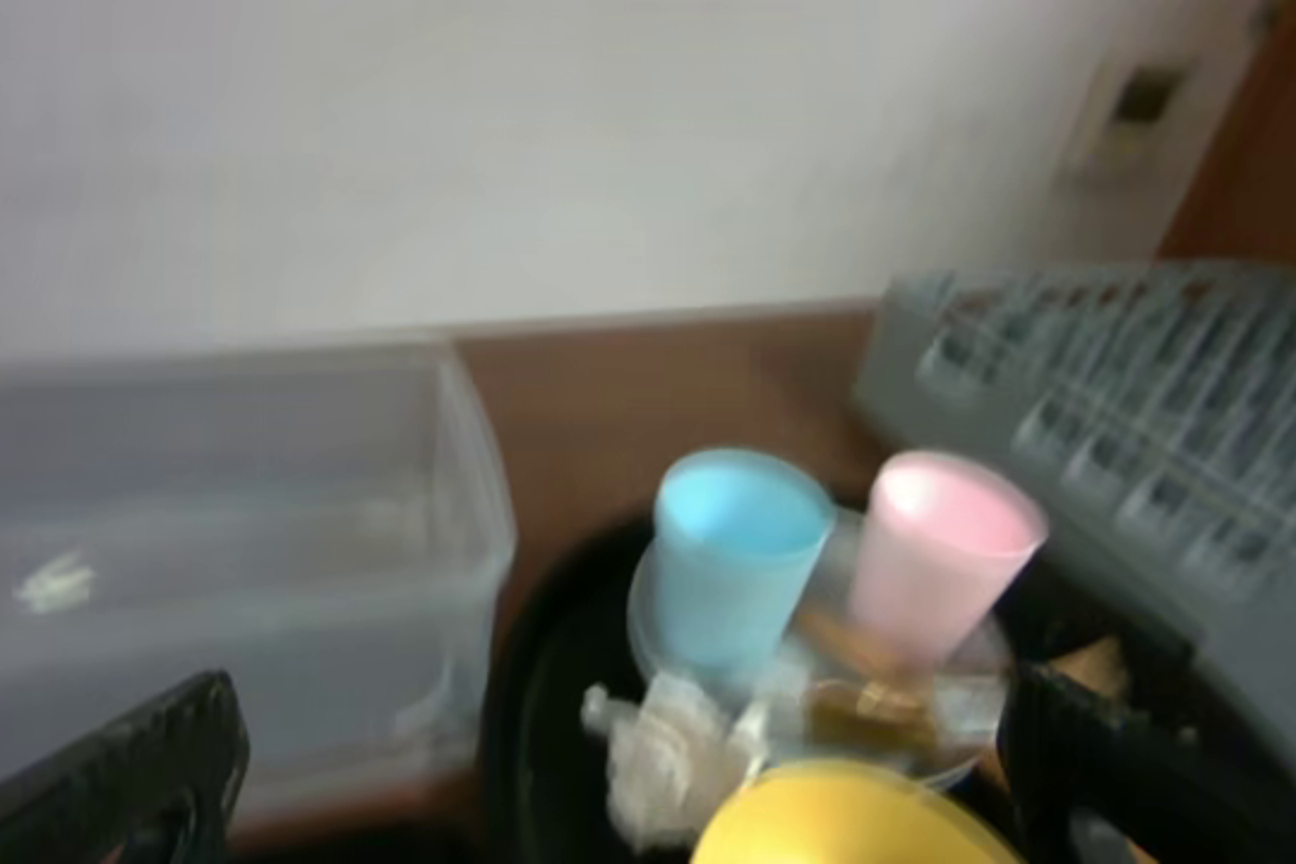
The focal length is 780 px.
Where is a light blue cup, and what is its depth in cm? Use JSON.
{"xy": [740, 507], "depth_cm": 38.1}
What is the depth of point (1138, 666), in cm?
41.4
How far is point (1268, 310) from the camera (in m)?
0.72
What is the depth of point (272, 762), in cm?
30.7
